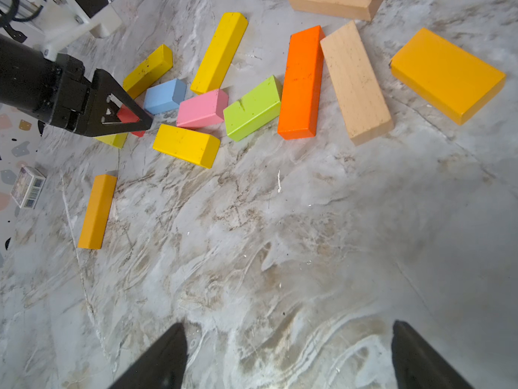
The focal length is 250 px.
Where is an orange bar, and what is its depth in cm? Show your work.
Position in the image: (301, 81)
Edge pixels: (295, 139), (310, 28)
Size in pixels = √((310 - 295)² + (139 - 28)²) = 112 px
Actual size ≈ 9.1 cm
Distance from the camera = focal length × actual size / size in pixels = 250 × 9.1 / 112 = 20.3 cm
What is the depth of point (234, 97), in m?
0.263
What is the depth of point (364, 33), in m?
0.203
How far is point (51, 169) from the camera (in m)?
0.469
